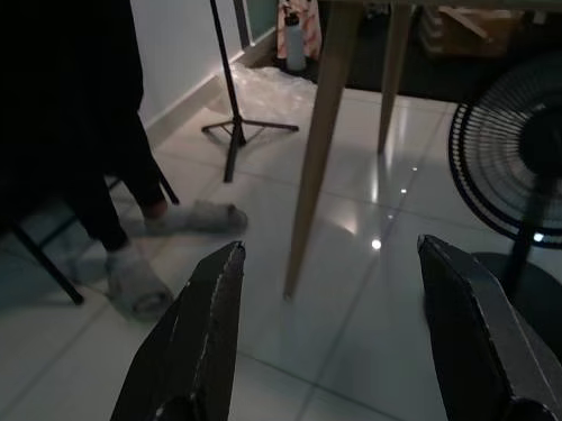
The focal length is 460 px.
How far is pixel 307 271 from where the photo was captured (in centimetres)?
109.5

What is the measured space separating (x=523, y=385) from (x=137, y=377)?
5.7cm

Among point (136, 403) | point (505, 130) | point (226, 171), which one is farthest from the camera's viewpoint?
point (226, 171)

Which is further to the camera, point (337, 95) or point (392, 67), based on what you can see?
point (392, 67)

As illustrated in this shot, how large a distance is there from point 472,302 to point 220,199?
1275 millimetres

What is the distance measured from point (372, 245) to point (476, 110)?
507 millimetres

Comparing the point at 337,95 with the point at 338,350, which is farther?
the point at 338,350

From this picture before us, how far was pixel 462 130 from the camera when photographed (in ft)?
2.297

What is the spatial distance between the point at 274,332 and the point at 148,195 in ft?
1.528

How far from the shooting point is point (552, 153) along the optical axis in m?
0.652

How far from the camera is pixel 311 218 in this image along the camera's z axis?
90.7cm

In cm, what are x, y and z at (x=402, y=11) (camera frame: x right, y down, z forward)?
(28.6, -46.6, 106.2)

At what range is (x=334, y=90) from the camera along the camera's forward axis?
2.434 ft

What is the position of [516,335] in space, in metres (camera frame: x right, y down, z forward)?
(0.037, 0.020, 0.072)

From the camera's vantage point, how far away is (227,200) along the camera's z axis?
1326 mm

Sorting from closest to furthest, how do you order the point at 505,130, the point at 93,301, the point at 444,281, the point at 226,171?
1. the point at 444,281
2. the point at 505,130
3. the point at 93,301
4. the point at 226,171

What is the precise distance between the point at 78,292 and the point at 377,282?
0.690 metres

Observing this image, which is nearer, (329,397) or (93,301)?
(329,397)

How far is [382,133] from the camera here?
4.440 feet

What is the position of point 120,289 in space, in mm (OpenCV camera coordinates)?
(-352, 173, 1038)

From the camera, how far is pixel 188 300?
8.6 centimetres

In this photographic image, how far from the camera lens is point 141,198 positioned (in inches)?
45.60
